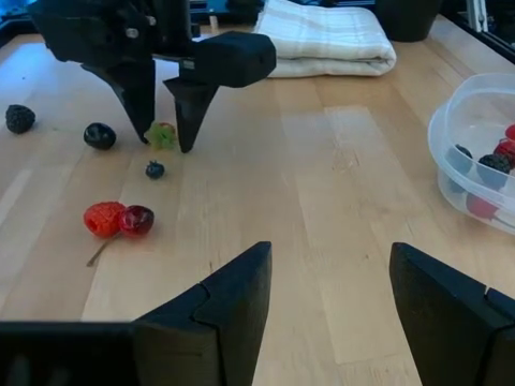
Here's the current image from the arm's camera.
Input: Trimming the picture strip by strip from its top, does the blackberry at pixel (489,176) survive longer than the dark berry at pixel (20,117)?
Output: yes
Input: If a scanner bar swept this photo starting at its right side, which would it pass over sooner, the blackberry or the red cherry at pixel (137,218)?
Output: the blackberry
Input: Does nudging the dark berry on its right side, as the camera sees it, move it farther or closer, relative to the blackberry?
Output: farther
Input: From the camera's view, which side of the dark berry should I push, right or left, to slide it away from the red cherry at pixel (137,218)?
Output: right
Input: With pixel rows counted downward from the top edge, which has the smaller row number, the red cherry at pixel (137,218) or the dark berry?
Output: the dark berry
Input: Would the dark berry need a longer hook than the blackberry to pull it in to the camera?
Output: yes
